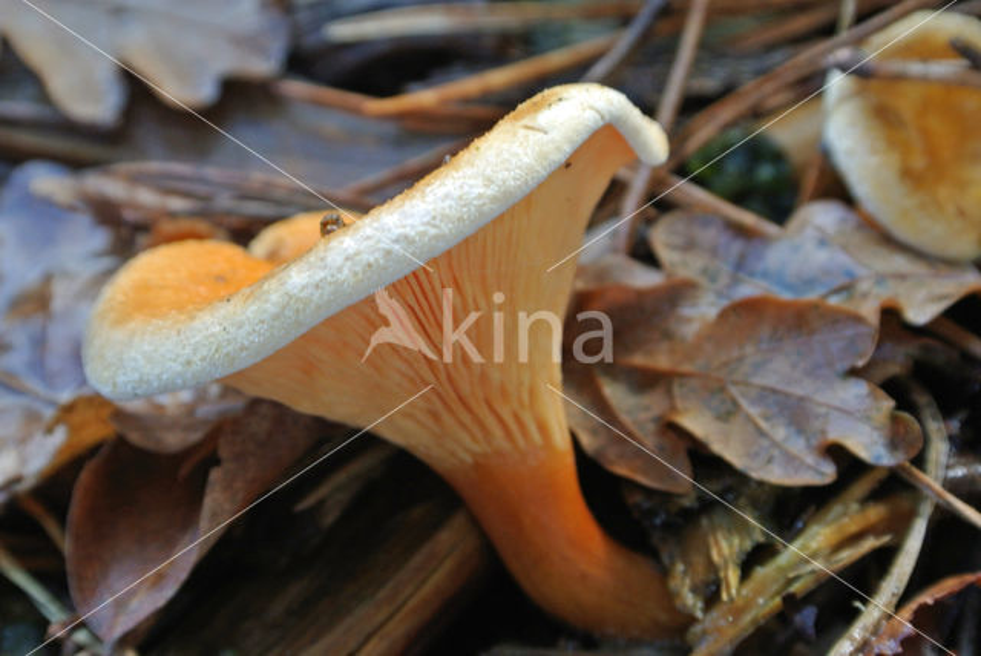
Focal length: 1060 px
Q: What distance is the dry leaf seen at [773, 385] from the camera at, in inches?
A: 4 inches.
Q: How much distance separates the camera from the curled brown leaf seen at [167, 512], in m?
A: 0.12 meters.
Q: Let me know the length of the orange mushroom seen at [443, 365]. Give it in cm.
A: 6 centimeters.
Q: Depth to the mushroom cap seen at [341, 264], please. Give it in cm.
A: 8 centimeters.
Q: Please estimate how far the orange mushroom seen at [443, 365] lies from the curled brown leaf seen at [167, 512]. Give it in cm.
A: 4 centimeters.
